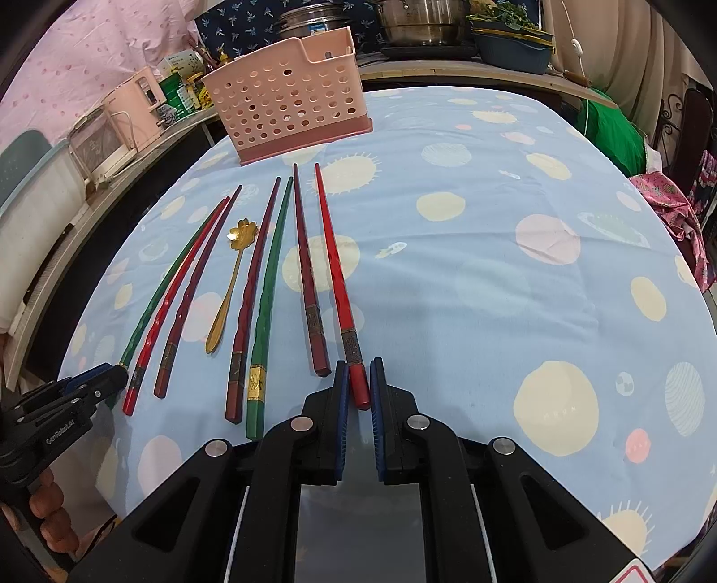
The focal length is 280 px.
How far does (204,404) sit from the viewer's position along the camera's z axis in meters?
0.134

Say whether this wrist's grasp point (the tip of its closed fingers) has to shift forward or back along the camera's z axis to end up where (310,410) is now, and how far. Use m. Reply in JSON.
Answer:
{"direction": "back", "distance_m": 0.045}

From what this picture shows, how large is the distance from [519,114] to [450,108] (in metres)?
0.105

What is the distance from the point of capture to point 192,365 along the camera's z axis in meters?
0.151

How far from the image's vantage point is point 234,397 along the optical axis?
0.130m

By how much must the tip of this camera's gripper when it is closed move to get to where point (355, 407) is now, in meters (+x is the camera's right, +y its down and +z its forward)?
(-0.003, 0.011, -0.011)

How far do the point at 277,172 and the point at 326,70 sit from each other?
13.4 centimetres

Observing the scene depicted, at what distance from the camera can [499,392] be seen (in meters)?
0.108

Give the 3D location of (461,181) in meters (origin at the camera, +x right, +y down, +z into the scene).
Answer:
(0.080, -0.095, 0.196)

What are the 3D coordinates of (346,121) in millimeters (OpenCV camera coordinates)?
(-17, -214, 282)

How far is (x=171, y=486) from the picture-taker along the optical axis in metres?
0.044

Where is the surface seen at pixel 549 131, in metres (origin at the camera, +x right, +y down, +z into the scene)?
(0.243, -0.218, 0.245)

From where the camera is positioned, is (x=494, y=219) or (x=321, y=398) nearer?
(x=321, y=398)

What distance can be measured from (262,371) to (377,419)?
8.0 cm

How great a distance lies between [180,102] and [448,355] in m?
1.030

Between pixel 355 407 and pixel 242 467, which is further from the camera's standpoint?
pixel 355 407

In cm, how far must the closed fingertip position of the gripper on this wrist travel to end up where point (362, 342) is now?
1.8

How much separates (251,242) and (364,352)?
0.136m

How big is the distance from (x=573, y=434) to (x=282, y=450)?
120 mm

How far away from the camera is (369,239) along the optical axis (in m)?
0.179

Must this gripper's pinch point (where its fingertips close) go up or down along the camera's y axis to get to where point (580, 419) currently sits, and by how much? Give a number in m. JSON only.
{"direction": "down", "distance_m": 0.018}

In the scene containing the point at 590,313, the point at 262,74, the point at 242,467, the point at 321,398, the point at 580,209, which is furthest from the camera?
the point at 262,74

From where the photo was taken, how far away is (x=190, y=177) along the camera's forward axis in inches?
14.60

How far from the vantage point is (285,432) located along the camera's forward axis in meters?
0.068

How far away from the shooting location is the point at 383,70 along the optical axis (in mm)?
467

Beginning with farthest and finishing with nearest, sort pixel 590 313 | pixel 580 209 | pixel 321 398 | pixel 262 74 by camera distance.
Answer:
1. pixel 262 74
2. pixel 580 209
3. pixel 590 313
4. pixel 321 398

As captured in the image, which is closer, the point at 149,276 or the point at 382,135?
the point at 149,276
